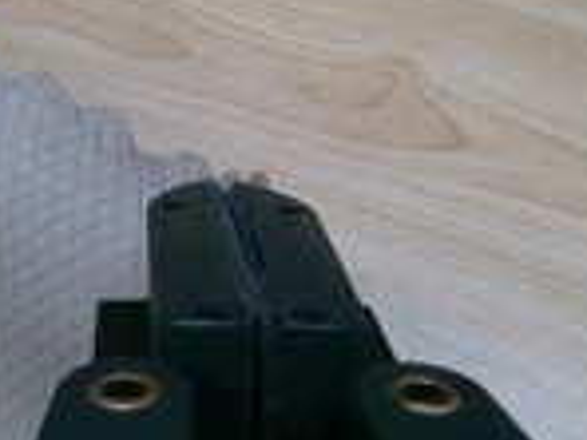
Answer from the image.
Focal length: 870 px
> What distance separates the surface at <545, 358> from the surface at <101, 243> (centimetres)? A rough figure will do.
9
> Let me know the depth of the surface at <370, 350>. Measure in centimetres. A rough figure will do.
8
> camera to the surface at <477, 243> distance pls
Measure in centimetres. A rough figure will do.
18
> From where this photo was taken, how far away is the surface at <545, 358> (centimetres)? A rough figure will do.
17
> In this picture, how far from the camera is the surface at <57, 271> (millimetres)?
115
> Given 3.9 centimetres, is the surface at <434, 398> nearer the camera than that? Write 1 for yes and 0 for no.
0
